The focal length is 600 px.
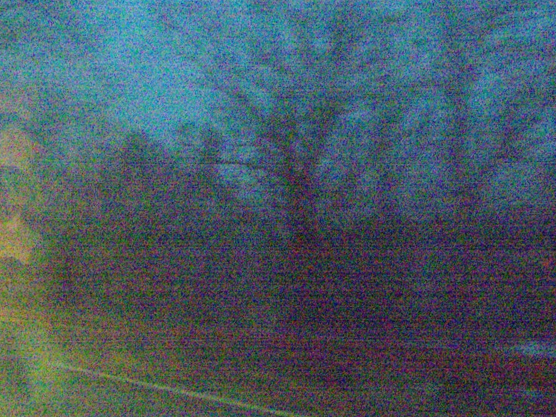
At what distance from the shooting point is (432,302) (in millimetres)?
45077

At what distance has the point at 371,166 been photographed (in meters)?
33.5

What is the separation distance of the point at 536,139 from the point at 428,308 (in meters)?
14.1

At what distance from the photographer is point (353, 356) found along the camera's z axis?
109ft

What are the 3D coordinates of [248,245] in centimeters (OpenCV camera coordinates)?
(-174, 223, 3647)

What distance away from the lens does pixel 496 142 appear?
31.7 metres

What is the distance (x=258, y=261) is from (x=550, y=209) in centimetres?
1787

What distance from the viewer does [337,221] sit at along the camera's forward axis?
32876mm

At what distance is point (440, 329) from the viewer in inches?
1840

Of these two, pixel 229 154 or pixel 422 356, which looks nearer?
pixel 229 154

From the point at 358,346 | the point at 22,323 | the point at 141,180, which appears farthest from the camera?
the point at 141,180

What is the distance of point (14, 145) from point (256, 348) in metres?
20.5

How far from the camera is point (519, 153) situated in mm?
35090

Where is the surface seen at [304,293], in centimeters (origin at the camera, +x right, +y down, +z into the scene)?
(154, 485, 3452)

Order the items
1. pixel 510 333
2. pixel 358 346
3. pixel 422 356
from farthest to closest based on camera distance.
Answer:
pixel 422 356 → pixel 510 333 → pixel 358 346

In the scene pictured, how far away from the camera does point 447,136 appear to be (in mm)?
34040

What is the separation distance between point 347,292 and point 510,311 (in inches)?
399

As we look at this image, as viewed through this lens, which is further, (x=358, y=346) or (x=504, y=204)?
(x=504, y=204)

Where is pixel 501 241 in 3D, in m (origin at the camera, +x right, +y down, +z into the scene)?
(11.73, 1.70, 31.08)

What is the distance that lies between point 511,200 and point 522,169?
5567 millimetres

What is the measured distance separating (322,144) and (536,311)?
20223 mm

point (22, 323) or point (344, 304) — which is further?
point (344, 304)

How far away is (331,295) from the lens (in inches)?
1285
